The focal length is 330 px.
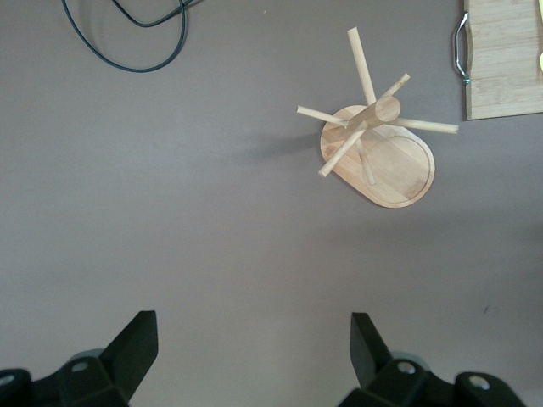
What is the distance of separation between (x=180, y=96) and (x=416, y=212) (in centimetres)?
48.5

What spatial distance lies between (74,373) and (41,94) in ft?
2.253

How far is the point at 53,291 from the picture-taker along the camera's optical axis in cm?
66.7

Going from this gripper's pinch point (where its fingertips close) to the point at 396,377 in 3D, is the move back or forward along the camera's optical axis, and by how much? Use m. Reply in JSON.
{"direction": "back", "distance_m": 0.064}

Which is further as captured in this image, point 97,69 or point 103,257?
point 103,257

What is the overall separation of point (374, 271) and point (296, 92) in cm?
36.4

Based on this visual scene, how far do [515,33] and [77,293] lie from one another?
3.058 ft

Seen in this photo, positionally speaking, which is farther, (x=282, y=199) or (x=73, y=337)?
(x=73, y=337)

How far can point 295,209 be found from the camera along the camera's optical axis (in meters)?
0.619

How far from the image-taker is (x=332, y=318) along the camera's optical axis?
647mm

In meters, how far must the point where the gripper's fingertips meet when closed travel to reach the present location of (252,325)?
0.523

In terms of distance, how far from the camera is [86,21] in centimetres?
59.1

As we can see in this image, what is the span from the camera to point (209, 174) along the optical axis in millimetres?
618

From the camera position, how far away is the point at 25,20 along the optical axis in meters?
0.596

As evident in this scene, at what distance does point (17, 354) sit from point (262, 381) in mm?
523

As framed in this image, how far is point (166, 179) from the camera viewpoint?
0.623 meters

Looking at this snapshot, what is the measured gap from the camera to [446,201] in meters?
0.602

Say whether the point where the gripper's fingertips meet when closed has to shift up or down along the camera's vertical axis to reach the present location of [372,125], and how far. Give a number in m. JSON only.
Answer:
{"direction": "up", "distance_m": 0.149}

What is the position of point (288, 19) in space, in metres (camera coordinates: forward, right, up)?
(0.572, 0.024, 0.328)

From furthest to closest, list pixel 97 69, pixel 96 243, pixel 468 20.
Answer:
pixel 96 243
pixel 97 69
pixel 468 20

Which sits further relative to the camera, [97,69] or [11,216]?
[11,216]

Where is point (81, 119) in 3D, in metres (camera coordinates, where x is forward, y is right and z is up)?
(0.615, -0.364, 0.164)

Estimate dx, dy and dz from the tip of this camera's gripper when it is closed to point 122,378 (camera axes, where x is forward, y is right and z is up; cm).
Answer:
(-4.6, -4.5, 0.0)

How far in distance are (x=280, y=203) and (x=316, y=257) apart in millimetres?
126

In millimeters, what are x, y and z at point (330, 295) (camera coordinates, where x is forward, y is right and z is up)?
(640, 109, -172)

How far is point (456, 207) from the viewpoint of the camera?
602 mm

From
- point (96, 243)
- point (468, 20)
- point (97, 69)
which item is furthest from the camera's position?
point (96, 243)
